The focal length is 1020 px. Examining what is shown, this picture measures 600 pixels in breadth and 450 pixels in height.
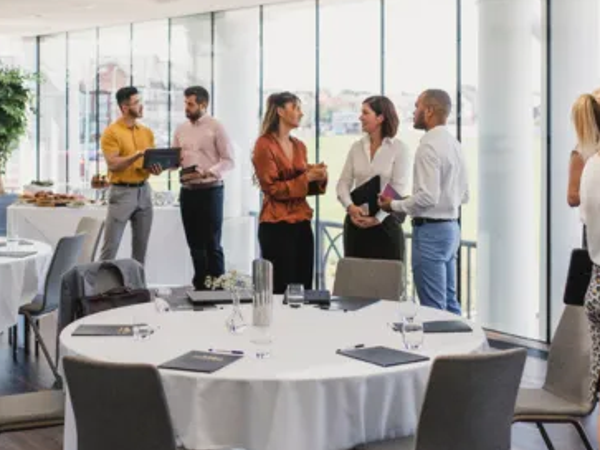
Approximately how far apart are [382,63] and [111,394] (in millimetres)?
6346

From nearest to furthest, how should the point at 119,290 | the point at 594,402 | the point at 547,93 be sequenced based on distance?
the point at 594,402 < the point at 119,290 < the point at 547,93

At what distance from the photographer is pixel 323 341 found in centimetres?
419

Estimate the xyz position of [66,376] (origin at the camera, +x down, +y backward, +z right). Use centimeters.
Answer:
(50, -345, -77)

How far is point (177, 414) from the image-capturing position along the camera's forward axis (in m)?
3.71

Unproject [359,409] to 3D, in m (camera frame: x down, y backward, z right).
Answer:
(0.66, -3.68, 0.21)

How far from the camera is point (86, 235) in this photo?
7.54 metres

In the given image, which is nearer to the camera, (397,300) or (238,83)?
(397,300)

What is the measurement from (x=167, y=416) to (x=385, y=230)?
10.9 feet

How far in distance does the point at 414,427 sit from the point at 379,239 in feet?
8.96

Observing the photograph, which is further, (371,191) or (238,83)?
(238,83)

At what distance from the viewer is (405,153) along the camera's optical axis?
6.46 meters

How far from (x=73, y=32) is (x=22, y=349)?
7393 millimetres

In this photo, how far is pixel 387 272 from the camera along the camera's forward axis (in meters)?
5.46

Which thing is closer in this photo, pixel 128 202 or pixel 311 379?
pixel 311 379

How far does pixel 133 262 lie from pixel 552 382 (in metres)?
2.25

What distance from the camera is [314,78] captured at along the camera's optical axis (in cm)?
1006

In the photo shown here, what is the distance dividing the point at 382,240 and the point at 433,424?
314 centimetres

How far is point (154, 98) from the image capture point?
12.3 meters

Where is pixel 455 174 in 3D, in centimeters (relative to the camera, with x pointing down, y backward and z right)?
(-32, -638, 98)

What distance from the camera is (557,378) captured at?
14.5 ft

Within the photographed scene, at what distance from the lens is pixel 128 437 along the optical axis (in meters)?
3.35

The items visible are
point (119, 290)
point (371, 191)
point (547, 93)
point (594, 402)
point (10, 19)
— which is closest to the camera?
point (594, 402)
